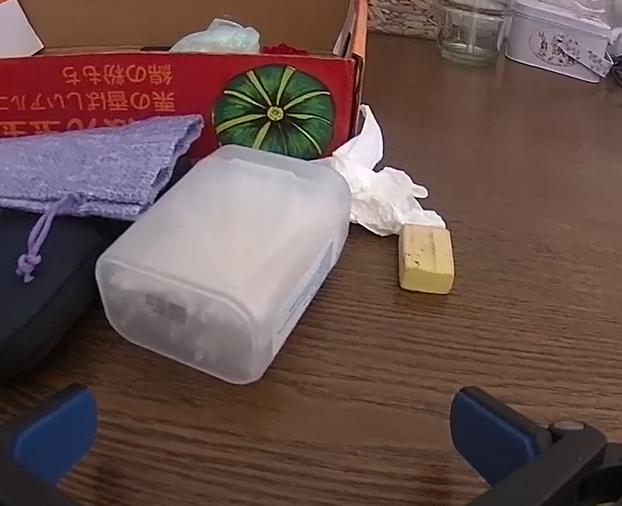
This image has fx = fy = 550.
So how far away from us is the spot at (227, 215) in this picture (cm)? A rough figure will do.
~19 cm
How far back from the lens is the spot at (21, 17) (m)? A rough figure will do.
~0.43 m
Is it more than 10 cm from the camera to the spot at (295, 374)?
yes
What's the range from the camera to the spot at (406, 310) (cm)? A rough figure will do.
~21 cm
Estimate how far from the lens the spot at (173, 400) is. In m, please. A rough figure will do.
~0.17 m
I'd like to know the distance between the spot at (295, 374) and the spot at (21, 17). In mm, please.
~446 mm
